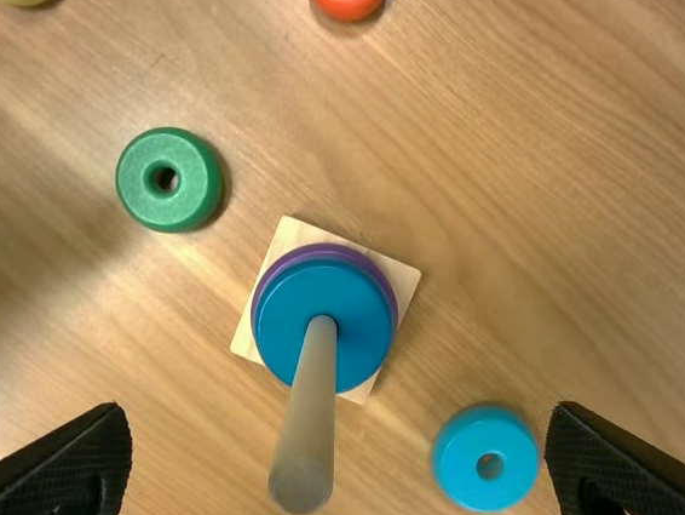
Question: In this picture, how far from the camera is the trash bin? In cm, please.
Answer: not found

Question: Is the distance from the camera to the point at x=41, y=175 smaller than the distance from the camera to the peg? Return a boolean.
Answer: false

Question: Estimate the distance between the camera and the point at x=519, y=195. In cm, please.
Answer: 27.7

